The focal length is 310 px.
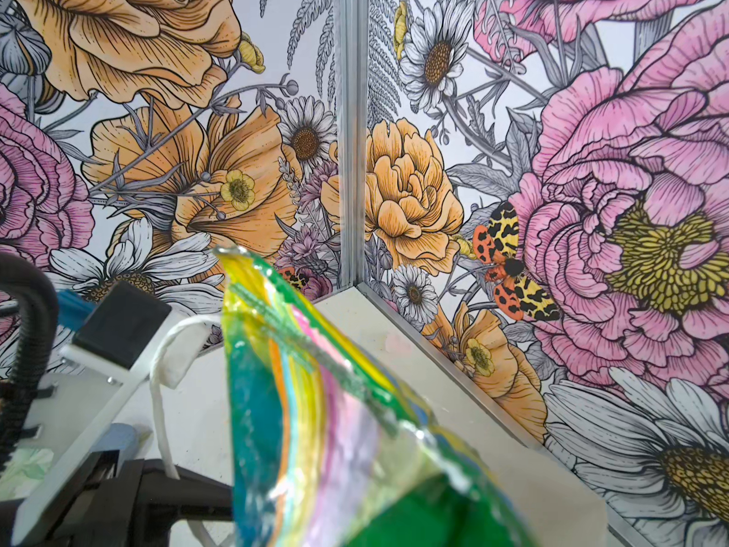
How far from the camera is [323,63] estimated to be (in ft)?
1.720

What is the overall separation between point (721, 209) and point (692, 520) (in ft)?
1.043

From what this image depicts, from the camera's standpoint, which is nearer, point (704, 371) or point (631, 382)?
point (704, 371)

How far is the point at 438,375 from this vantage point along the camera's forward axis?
1.785 feet

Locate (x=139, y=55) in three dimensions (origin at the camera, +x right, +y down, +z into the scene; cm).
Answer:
(-27.7, -25.1, 38.7)

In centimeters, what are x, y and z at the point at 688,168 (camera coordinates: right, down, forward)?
(27.0, -8.2, 26.6)

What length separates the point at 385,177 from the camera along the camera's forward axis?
588 mm

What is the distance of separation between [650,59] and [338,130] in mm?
439

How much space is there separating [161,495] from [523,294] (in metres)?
0.440

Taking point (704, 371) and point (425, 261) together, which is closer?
point (704, 371)

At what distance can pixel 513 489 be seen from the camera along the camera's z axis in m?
0.401

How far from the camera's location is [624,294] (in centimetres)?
32.6

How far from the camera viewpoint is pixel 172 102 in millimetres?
426

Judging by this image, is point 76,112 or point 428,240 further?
point 428,240

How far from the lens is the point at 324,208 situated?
65.4 centimetres

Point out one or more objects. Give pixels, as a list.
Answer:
- held packet (331, 427)

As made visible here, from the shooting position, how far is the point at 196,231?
0.519 m

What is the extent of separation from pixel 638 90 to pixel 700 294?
0.176 m
